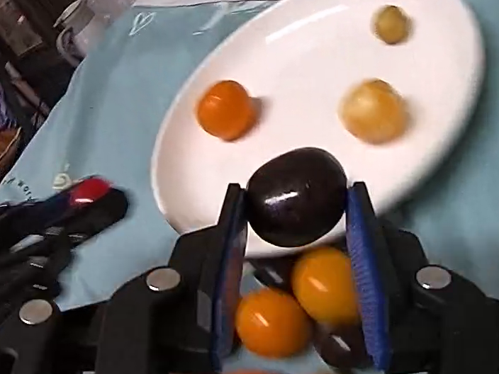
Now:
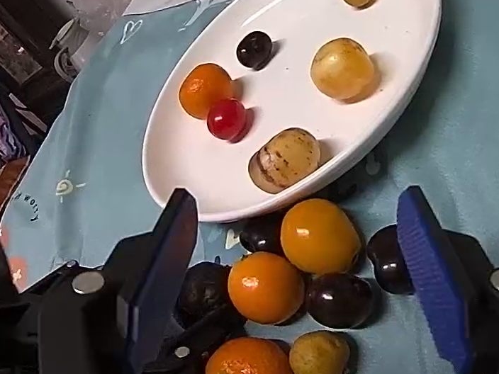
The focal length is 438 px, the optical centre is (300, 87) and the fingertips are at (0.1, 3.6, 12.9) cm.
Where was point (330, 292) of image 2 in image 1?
[339, 338]
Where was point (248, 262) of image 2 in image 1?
[260, 299]
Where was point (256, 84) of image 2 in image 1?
[276, 106]
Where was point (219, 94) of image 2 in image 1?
[237, 113]
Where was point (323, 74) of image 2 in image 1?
[352, 113]
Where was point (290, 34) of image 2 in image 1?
[315, 60]
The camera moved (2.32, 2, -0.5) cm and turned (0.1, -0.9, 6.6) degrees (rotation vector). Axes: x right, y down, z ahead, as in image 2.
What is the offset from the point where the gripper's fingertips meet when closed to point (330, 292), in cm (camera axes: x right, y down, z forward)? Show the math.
Same point in image 1: (339, 338)
Lens distortion: too large to triangulate
Depth by eye ≈ 17.8 cm
Right of the camera ≈ 1.3 cm
Down from the camera ≈ 9.1 cm
From the fingertips = (right, down, depth) - fingertips = (1.3, 9.1, 17.8) - (0.1, 3.6, 12.9) = (1.2, 5.5, 4.9) cm
Between the fingers? no
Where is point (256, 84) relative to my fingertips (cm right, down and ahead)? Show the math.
Same point in image 1: (276, 106)
Lens distortion: small
Corrected for the turn = (276, 106) rotated by (-0.1, 0.9, -6.6) degrees = (285, 109)
Shift in x = 285 - 256 = 29 px
Pixels from centre = 285 - 300 = -15 px
Depth = (focal length × move right - pixels from centre × move ahead) / shift = (438 × 2.32 - (-15) × (-0.5)) / 29 = (1016.16 - 7.5) / 29 = 1008.66 / 29 = 34.8 cm
Right of the camera = (x - centre x) × depth / focal length = (256 - 300) × 34.8 / 438 = -3.5 cm
Down from the camera = (y - centre y) × depth / focal length = (84 - 87) × 34.8 / 438 = -0.2 cm
From the fingertips = (right, down, depth) - fingertips = (-3.5, -0.2, 34.8) - (0.1, 3.6, 12.9) = (-3.6, -3.8, 21.9) cm
Between the fingers? no
